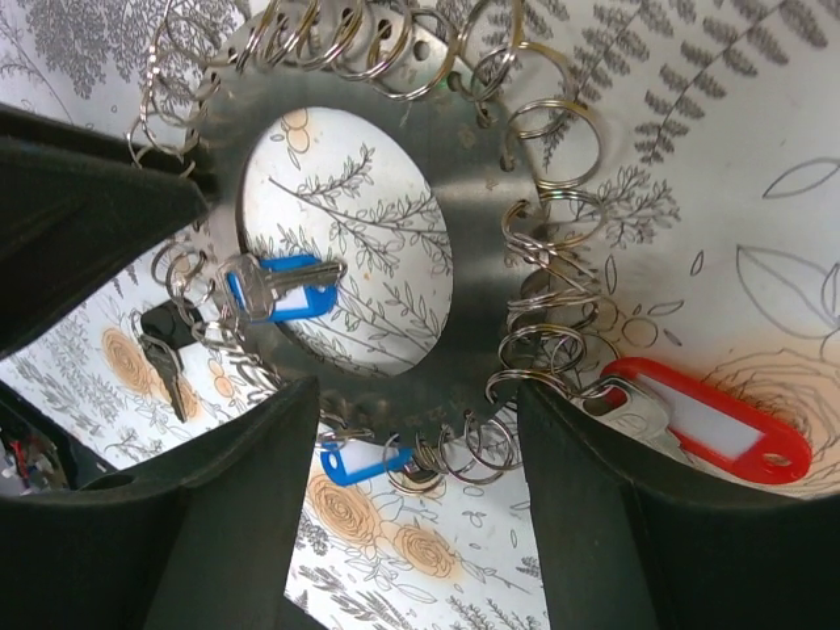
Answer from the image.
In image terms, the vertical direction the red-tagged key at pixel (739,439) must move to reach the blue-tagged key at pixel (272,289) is up.
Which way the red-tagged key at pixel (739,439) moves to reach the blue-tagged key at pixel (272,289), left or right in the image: left.
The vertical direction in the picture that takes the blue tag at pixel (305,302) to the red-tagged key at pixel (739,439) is down.
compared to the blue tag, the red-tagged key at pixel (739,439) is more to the right in this shot.
